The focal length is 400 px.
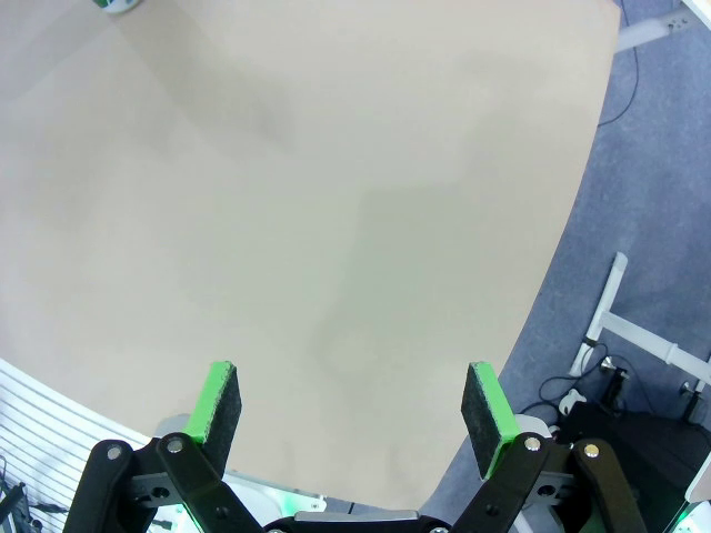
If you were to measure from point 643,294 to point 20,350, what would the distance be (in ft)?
5.97

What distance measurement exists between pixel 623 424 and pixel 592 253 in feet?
2.09

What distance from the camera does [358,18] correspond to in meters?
0.29

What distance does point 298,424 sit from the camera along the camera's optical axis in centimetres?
35.2

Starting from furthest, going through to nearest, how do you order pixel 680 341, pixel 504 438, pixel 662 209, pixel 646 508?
pixel 680 341 > pixel 662 209 > pixel 646 508 > pixel 504 438

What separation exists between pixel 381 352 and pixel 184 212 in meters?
0.20

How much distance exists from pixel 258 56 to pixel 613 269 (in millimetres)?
1432

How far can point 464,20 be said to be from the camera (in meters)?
0.29

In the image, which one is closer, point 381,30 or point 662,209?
point 381,30

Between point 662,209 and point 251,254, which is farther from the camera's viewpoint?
point 662,209

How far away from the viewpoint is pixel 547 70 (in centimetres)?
31.0

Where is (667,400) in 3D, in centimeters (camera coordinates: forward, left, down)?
(146.9, -149.6, 60.8)

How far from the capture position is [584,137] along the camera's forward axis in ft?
1.07

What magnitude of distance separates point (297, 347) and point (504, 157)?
0.793 feet

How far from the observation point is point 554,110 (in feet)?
1.04

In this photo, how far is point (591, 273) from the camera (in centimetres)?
129.3

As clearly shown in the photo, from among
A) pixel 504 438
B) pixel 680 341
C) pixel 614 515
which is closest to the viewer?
pixel 614 515

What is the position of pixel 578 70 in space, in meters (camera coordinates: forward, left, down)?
(0.312, -0.213, -0.195)

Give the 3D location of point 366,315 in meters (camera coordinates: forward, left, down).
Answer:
(0.338, -0.008, 0.035)

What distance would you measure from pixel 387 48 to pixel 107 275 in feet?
1.00

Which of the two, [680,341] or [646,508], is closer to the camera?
[646,508]

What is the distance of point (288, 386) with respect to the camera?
34.4cm

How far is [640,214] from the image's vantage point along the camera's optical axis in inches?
50.00
